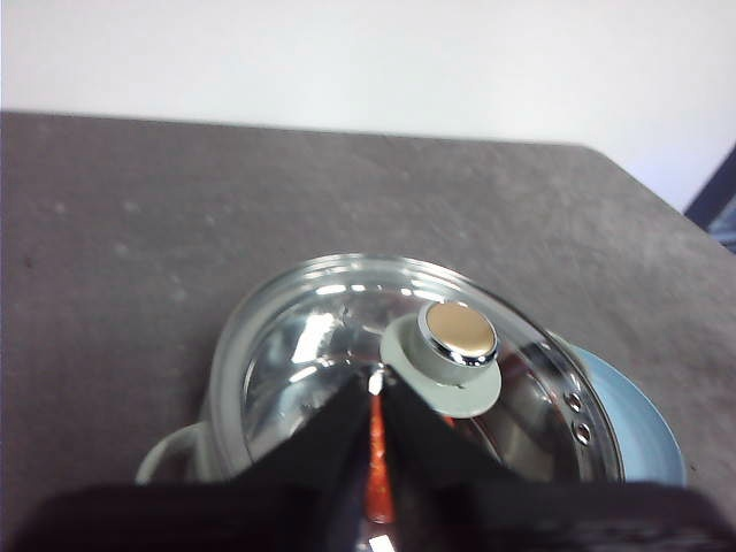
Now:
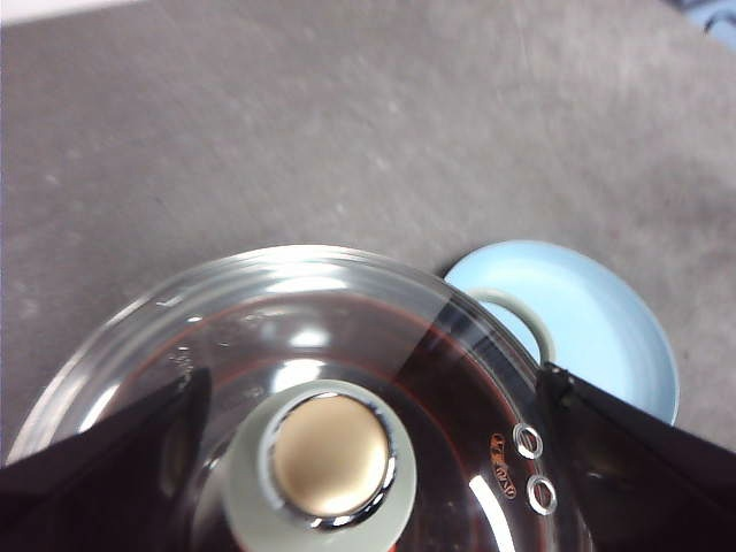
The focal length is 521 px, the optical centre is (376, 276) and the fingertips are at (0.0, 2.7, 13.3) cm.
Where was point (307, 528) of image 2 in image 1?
[447, 356]
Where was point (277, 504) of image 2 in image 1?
[430, 341]
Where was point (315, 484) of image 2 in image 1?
[452, 338]
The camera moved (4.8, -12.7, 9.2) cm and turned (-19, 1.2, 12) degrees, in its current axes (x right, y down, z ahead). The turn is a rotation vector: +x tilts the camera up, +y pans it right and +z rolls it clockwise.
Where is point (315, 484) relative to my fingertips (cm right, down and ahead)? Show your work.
Match in image 1: (452, 338)
Lens distortion: small
Corrected for the turn = (452, 338) rotated by (19, -1.2, -12) degrees = (435, 148)
Shift in y = 148 - 484 = -336 px
Pixels from centre = 148 - 276 = -128 px
Depth = (focal length * move down - pixels from centre * move ahead) / shift = (521 * (-12.7) - (-128) * 9.2) / (-336) = (-6616.7 - (-1177.6)) / (-336) = -5439.1 / (-336) = 16.2 cm
Right of the camera = (x - centre x) * depth / focal length = (315 - 376) * 16.2 / 521 = -1.9 cm
Down from the camera = (y - centre y) * depth / focal length = (484 - 276) * 16.2 / 521 = 6.5 cm
Offset = (right, down, depth) - fingertips = (-1.9, 6.5, 16.2) - (0.0, 2.7, 13.3) = (-1.9, 3.8, 2.9) cm
Between the fingers? no
